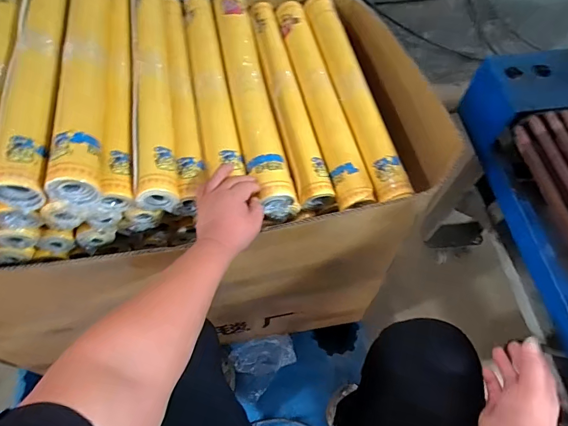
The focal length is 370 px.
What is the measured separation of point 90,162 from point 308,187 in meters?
0.34

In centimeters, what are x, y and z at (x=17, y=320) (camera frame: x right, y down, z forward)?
(-56.3, 22.7, 73.0)

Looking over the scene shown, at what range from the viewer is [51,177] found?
17.51 inches

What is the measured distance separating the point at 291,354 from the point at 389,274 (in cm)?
48.3

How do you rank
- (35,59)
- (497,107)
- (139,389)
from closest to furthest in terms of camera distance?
(139,389) < (35,59) < (497,107)

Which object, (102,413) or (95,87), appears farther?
(95,87)

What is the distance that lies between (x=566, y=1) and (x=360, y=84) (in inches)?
46.77

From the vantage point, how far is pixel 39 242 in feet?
1.86

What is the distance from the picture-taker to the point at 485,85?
68.0cm

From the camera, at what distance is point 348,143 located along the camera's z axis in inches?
26.73

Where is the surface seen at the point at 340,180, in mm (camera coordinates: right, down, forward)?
(94, -54, 635)

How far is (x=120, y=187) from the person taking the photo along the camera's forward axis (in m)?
0.50

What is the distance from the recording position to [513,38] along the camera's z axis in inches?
58.98

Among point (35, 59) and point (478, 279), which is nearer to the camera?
point (35, 59)

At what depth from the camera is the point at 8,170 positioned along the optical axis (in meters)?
0.43

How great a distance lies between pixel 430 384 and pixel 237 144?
0.46 meters

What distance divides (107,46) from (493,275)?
3.846 ft

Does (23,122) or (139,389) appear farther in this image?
(23,122)

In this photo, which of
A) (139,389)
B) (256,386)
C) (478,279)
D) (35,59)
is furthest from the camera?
(478,279)

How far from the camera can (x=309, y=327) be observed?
102.9 cm

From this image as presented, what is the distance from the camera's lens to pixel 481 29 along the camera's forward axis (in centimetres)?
150.9

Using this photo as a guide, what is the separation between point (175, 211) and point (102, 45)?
302 millimetres

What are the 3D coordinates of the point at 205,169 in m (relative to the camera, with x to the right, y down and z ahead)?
(-0.130, -0.070, 0.595)
